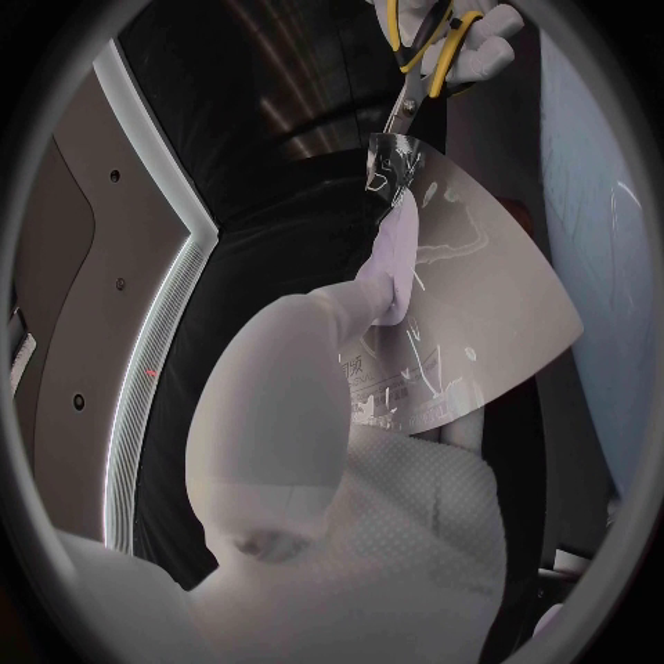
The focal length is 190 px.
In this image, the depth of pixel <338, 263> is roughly 32.0in.
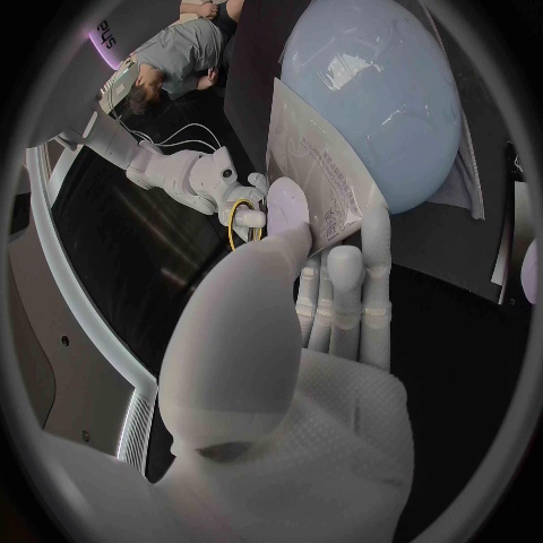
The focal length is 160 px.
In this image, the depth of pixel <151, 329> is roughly 35.1in.
